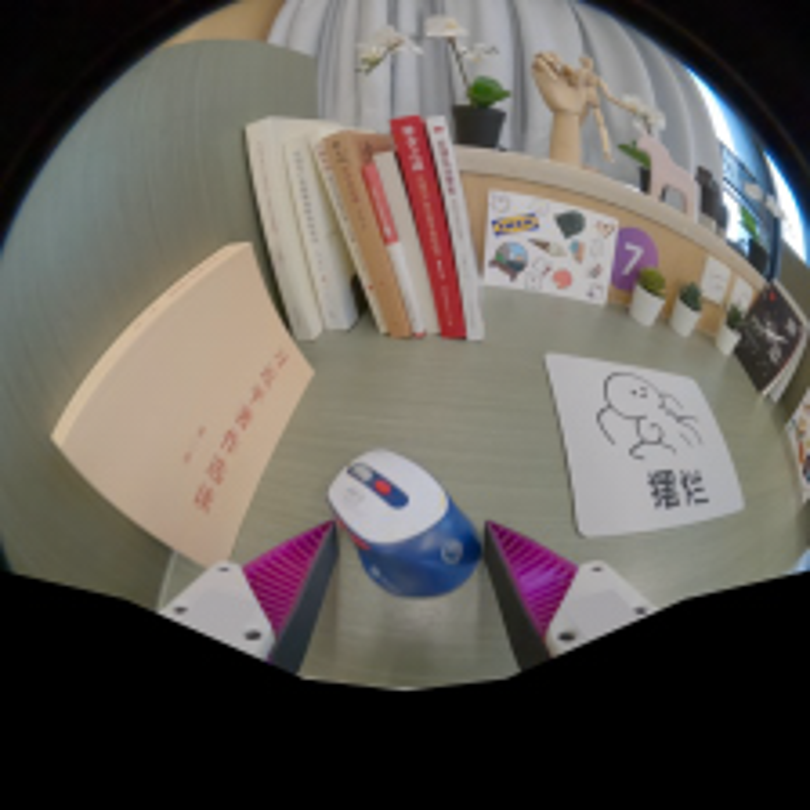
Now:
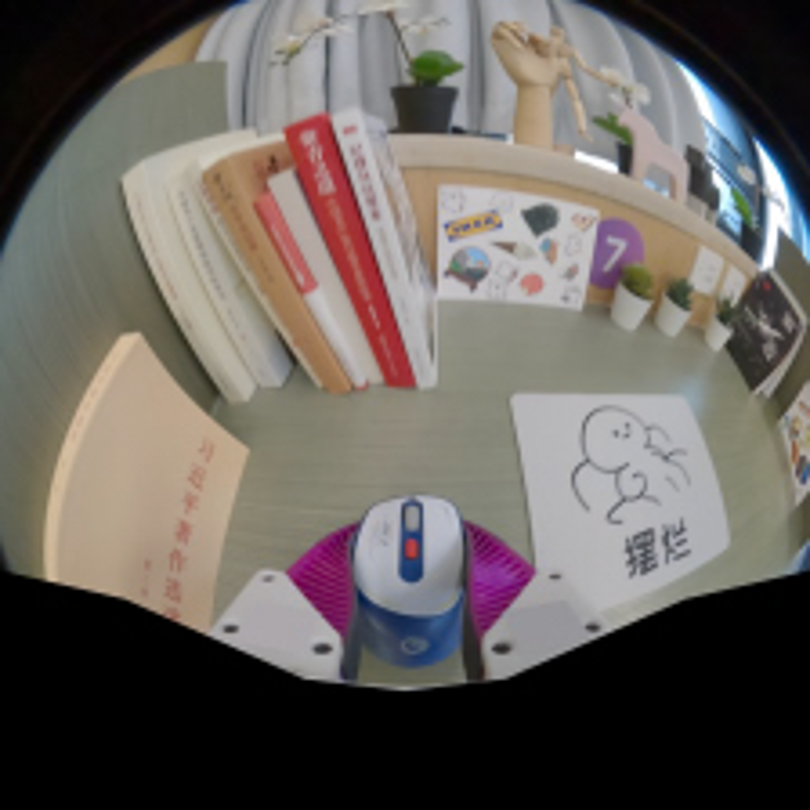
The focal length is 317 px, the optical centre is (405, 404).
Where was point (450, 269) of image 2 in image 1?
[494, 260]
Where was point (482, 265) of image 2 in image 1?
[522, 259]
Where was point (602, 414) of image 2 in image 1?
[621, 377]
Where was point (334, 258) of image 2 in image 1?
[415, 219]
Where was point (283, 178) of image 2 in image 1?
[385, 156]
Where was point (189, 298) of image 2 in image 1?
[287, 235]
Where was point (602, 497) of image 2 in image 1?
[624, 436]
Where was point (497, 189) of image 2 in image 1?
[535, 197]
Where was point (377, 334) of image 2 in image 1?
[441, 285]
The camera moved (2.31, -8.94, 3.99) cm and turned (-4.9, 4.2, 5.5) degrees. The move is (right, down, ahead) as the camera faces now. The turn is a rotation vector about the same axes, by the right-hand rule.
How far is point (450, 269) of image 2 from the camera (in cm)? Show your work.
Same point in image 1: (494, 260)
Lens distortion: too large to triangulate
Depth ≈ 36.6 cm
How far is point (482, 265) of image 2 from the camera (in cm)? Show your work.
Same point in image 1: (522, 259)
Lens distortion: too large to triangulate
Depth ≈ 36.0 cm
